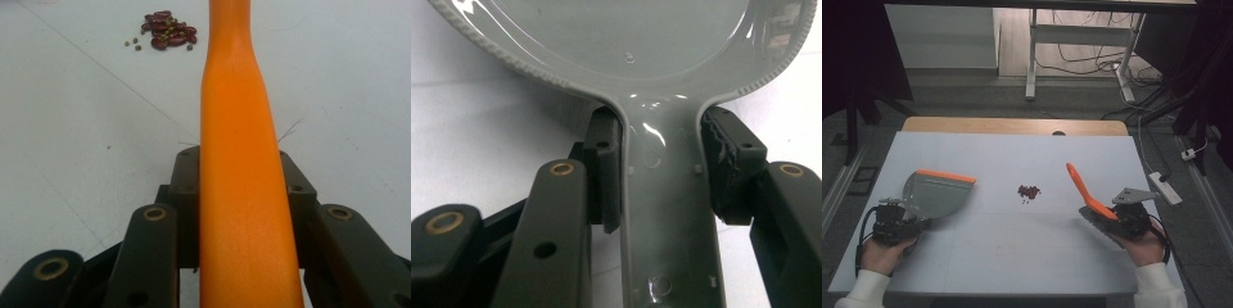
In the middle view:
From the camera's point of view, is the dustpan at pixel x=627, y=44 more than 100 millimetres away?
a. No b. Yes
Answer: b. Yes
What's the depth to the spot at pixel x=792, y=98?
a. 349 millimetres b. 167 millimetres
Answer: b. 167 millimetres
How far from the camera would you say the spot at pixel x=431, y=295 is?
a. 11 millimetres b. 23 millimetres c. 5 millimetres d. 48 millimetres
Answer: d. 48 millimetres
